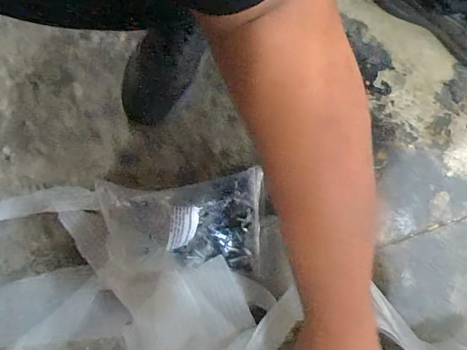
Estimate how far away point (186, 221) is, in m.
0.46
